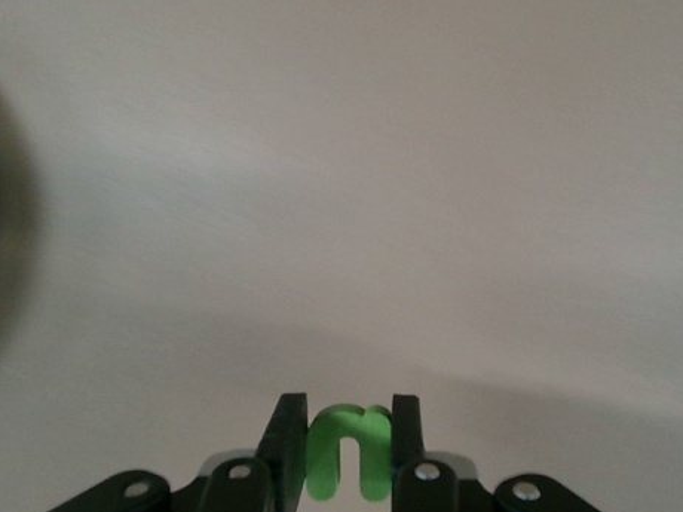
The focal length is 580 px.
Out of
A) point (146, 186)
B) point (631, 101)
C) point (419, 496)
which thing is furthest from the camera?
point (146, 186)

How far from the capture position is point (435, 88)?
240 mm

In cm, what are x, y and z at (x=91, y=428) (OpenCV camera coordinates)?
(-11.3, 7.8, 27.1)

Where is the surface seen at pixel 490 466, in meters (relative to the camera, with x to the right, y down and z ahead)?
(0.062, 0.087, 0.237)

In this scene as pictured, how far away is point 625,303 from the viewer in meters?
0.23

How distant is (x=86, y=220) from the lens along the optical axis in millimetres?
270

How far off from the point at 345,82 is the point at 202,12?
7.4 cm

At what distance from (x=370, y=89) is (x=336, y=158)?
0.108ft

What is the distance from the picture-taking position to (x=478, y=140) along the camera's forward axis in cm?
23.7

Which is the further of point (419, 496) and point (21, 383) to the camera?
point (21, 383)

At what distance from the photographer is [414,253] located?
242 millimetres

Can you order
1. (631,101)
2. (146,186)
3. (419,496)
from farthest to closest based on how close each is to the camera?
(146,186) → (631,101) → (419,496)

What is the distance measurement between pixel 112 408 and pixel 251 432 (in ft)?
0.22

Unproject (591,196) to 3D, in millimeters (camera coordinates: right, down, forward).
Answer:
(103, -24, 228)

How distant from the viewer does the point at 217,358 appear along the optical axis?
0.26 metres

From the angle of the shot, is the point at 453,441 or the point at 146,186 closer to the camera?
the point at 453,441

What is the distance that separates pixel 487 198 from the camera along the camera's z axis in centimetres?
23.6

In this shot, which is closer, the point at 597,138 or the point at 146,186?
the point at 597,138

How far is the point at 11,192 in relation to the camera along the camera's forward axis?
10.92 inches

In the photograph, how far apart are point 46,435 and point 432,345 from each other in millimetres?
182

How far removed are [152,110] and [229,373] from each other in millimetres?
123

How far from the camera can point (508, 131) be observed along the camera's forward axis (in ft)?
0.77

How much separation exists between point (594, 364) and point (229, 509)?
17.4 cm
